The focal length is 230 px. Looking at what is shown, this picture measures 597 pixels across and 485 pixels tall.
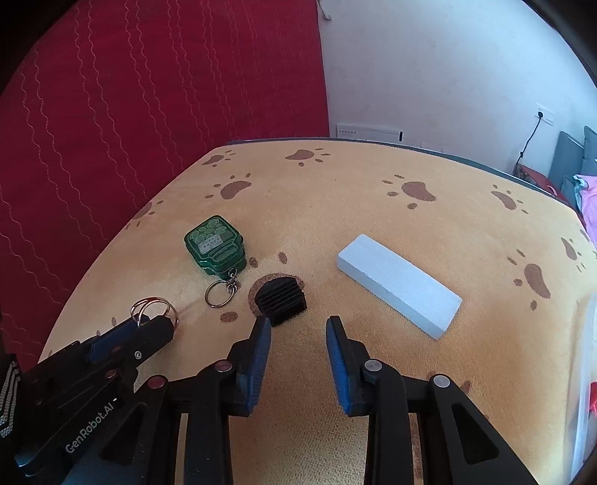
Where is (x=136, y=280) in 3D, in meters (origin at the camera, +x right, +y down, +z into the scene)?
(-0.167, 0.017, 0.191)

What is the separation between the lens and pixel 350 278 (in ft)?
0.54

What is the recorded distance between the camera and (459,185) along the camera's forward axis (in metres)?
0.23

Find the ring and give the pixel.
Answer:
(153, 303)

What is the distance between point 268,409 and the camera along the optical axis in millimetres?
111

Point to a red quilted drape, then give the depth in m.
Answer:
(150,112), 0.264 m

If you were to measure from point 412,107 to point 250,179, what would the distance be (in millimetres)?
1261

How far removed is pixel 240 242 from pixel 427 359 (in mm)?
160

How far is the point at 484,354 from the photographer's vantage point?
10.8cm

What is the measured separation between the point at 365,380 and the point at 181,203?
0.30 m

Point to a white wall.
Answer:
(447,74)

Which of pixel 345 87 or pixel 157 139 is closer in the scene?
pixel 157 139

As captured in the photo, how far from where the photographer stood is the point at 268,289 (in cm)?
15.2

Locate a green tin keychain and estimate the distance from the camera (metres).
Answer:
[216,243], 0.179 metres

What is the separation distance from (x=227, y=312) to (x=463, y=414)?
152 millimetres

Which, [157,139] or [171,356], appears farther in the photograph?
[157,139]

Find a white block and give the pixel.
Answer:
(396, 286)

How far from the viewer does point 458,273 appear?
0.500 feet

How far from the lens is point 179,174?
365 millimetres

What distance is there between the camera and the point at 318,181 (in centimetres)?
25.6

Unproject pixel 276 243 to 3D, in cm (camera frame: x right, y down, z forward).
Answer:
(-2.0, -1.7, 19.6)

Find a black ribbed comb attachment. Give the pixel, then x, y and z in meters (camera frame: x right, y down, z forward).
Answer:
(282, 300), at (-0.011, 0.024, 0.147)
